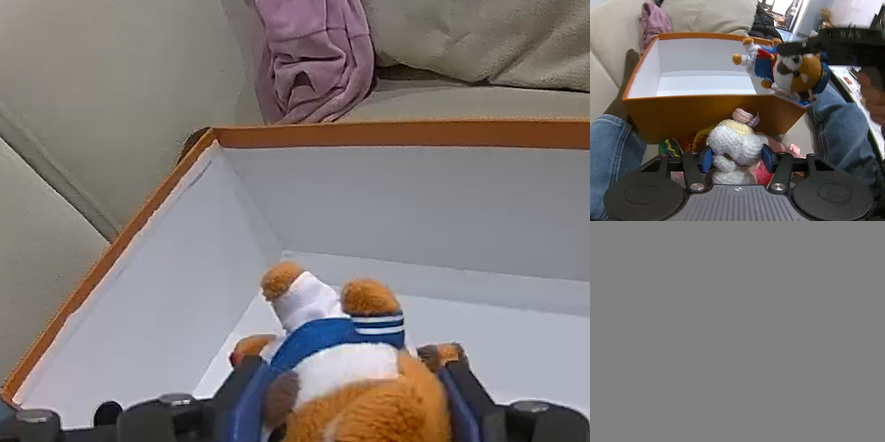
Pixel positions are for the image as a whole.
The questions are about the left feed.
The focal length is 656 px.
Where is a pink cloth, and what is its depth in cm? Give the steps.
Position in the image: (306, 26)
Opposite edges: (259, 22), (361, 5)
Size in the image = √((361 - 259)² + (22 - 5)²) = 103 px
True size ≈ 9.5 cm
Distance from the camera = focal length × true size / size in the image = 656 × 9.5 / 103 = 60.5 cm
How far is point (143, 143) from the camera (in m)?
0.549
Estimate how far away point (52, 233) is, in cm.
48.4
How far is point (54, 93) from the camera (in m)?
0.508
